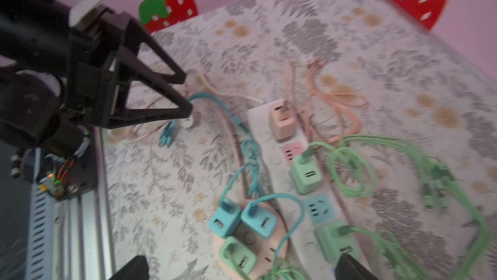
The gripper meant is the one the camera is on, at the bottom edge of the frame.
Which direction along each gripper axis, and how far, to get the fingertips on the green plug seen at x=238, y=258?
0.2 cm left; 10.9 cm down; 8.8 cm forward
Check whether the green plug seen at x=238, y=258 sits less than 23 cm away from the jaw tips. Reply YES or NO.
YES
